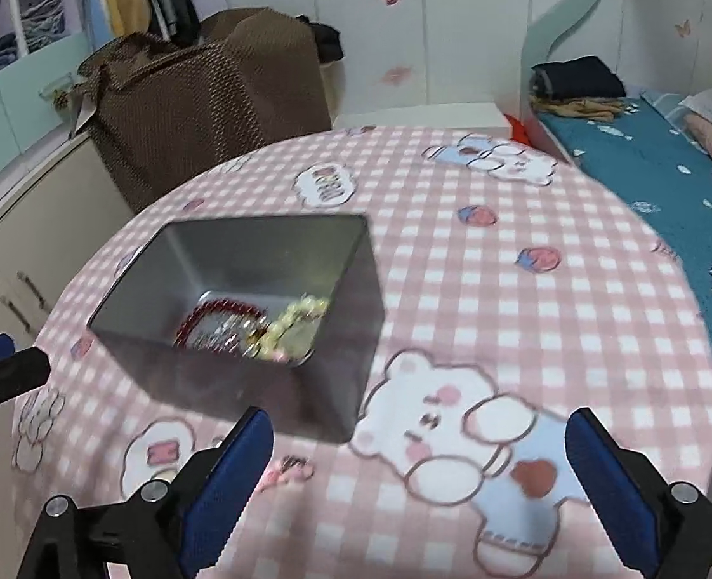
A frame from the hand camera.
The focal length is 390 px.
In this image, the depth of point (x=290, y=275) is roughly 9.6 in.
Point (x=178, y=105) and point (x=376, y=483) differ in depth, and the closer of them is point (x=376, y=483).
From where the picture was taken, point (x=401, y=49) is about 50.8 in away.
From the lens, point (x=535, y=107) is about 46.8 in away.
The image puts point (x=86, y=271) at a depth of 14.3 in.
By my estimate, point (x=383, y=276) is 10.4 in from the camera.
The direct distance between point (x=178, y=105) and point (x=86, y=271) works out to 22.6 in.
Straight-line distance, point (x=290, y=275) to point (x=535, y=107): 52.1 in.
